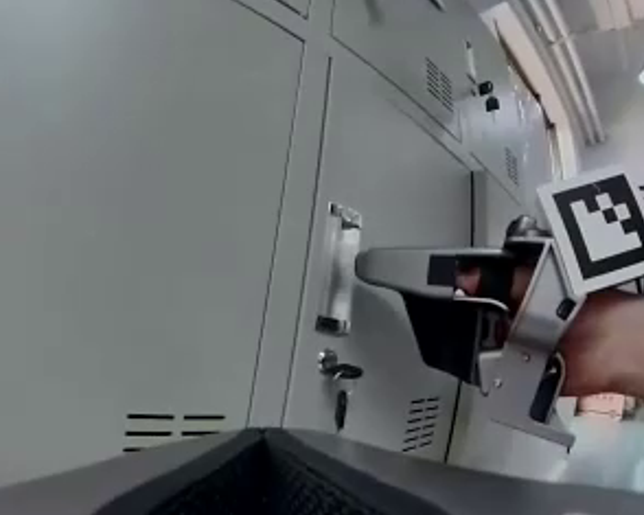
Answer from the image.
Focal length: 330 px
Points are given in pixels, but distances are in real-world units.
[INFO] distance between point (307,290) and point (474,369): 5.5 in
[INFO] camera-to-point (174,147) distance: 7.6 in
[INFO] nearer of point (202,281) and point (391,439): point (202,281)
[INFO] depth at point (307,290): 10.1 in
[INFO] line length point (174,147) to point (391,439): 13.3 in
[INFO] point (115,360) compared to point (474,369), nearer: point (115,360)
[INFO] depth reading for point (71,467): 5.3 in
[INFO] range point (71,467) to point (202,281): 5.5 in
